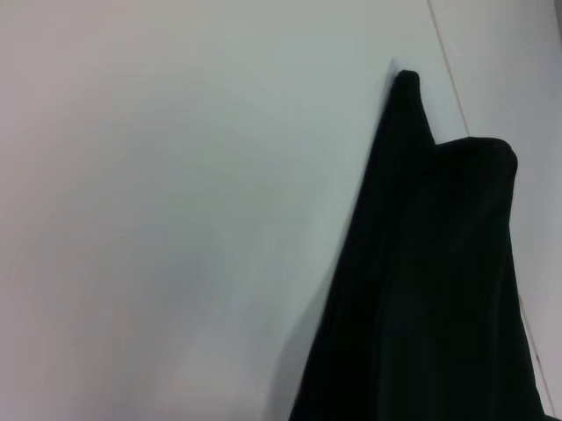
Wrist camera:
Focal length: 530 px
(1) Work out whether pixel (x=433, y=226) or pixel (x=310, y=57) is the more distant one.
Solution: pixel (x=433, y=226)
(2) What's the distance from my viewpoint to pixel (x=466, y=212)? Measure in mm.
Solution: 302
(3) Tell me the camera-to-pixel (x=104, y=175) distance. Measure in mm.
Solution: 135
